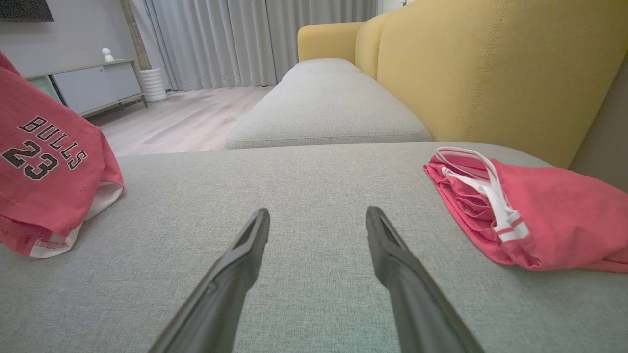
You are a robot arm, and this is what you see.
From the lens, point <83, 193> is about 24 cm away.
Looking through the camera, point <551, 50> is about 43 cm away.
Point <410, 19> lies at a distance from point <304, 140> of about 67 cm.
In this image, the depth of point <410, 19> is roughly 85 cm.
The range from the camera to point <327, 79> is 118 cm.
